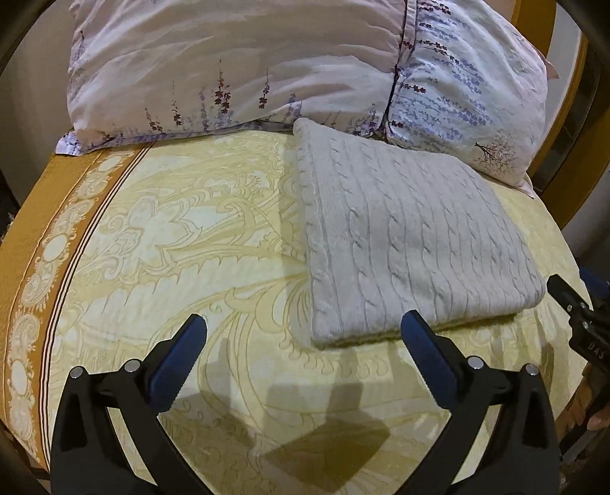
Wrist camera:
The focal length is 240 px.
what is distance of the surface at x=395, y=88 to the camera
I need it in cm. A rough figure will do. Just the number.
27
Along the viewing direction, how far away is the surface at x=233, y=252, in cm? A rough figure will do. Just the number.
17
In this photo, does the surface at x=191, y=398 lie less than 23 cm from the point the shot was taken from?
yes
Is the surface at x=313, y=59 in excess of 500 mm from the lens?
no
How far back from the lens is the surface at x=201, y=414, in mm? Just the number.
103
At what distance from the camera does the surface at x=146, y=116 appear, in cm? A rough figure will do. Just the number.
22
